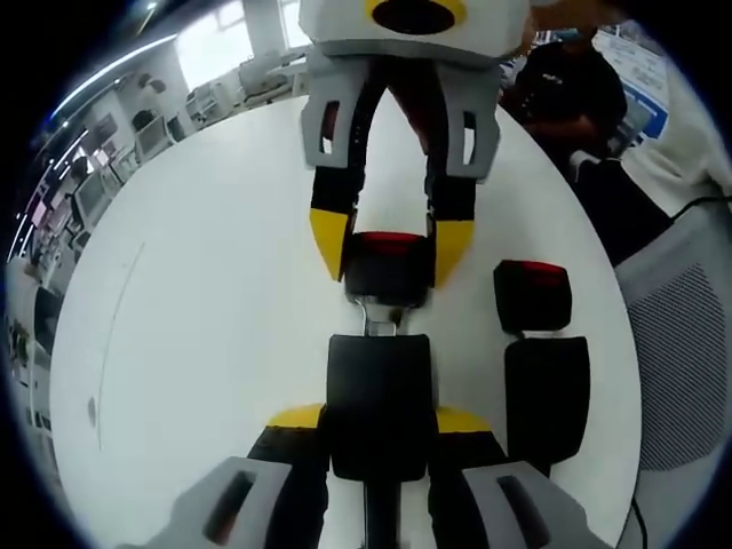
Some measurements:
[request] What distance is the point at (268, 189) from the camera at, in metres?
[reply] 0.218 metres from the camera.
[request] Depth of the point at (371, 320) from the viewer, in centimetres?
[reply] It's about 14.8 centimetres away.
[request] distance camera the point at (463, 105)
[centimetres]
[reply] The point at (463, 105) sits about 8.4 centimetres away.
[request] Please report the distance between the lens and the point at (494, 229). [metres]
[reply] Roughly 0.180 metres.
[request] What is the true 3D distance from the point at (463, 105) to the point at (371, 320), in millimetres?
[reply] Around 131 millimetres, point to point.
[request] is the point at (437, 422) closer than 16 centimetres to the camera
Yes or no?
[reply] Yes
